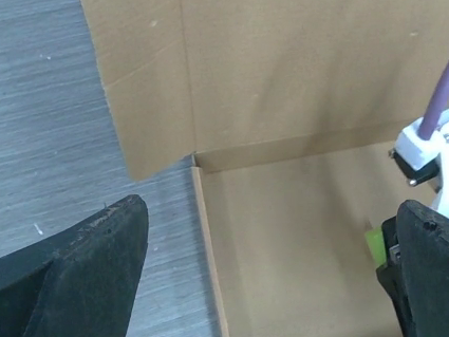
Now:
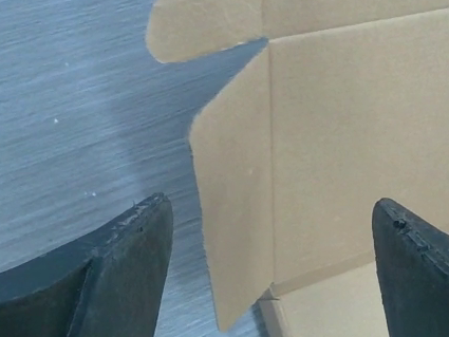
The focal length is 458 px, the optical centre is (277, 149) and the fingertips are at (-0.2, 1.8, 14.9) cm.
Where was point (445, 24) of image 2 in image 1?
out of view
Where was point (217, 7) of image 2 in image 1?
out of view
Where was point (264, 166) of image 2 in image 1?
[172, 23]
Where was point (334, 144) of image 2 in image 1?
[246, 14]
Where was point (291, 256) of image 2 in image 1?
[210, 127]
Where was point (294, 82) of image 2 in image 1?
out of view
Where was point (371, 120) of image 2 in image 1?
out of view
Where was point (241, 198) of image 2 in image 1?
[144, 48]
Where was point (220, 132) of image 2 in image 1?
out of view
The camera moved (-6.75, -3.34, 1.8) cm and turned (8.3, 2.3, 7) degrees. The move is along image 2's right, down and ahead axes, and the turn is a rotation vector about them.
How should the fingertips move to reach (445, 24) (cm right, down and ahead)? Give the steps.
Same point in image 1: out of view, so can't triangulate
Depth by eye: about 23.5 cm
Right of the camera = (x - centre x) * depth / focal length = (445 - 277) * 23.5 / 458 = 8.6 cm
Down from the camera = (y - centre y) * depth / focal length = (24 - 149) * 23.5 / 458 = -6.4 cm
From the fingertips = (right, down, depth) - fingertips = (8.6, -6.4, 23.5) - (-0.2, 1.8, 14.9) = (8.8, -8.2, 8.6) cm
Between the fingers? no
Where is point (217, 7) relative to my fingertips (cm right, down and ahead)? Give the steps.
Same point in image 1: out of view, so can't triangulate
Depth by eye: about 17.6 cm
Right of the camera = (x - centre x) * depth / focal length = (217 - 277) * 17.6 / 458 = -2.3 cm
Down from the camera = (y - centre y) * depth / focal length = (7 - 149) * 17.6 / 458 = -5.5 cm
From the fingertips = (right, down, depth) - fingertips = (-2.3, -5.5, 17.6) - (-0.2, 1.8, 14.9) = (-2.1, -7.3, 2.7) cm
Between the fingers? no
